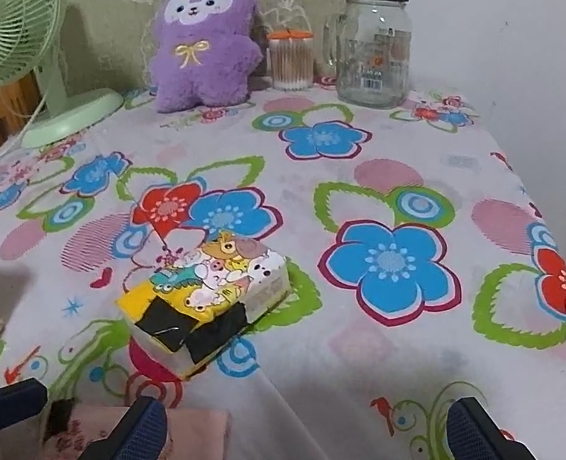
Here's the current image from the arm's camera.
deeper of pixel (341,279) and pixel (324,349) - pixel (341,279)
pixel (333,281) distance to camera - 0.204 meters
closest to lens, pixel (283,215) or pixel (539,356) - pixel (539,356)
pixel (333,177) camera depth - 0.292 meters
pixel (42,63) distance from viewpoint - 0.433 meters
